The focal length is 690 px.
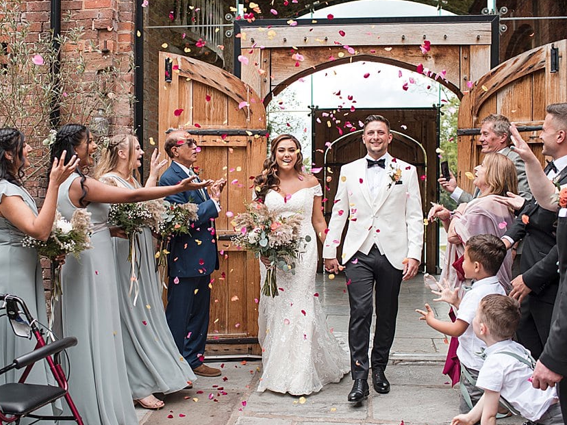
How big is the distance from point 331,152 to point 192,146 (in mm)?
8752

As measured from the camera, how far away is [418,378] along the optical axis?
18.1 feet

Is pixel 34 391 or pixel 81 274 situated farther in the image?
pixel 81 274

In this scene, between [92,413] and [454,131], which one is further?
[454,131]

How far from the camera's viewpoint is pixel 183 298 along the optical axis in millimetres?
5460

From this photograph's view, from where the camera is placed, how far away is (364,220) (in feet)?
17.0

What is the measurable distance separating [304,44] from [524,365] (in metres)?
4.09

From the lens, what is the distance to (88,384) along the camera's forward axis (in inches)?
164

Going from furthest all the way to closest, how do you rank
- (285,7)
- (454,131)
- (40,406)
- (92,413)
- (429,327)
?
(454,131) > (285,7) > (429,327) > (92,413) > (40,406)

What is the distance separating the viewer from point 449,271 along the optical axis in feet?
16.0

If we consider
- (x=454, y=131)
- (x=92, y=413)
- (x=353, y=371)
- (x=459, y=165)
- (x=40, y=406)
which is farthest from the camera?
(x=454, y=131)

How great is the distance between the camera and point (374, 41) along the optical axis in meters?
6.37

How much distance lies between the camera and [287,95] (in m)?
15.0

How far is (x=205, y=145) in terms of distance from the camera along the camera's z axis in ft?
20.4

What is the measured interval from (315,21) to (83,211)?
10.9 feet

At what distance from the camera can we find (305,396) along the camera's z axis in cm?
507

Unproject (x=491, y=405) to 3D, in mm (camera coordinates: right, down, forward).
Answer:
(973, 904, 3172)

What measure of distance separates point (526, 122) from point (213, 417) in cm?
357

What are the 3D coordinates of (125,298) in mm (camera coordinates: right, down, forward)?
(-1123, 610, 4907)

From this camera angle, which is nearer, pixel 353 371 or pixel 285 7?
pixel 353 371

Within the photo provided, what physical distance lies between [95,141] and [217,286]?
1.68m

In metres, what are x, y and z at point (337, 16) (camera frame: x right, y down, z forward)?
(0.51, -1.88, 6.56)

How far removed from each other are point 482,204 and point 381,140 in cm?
106
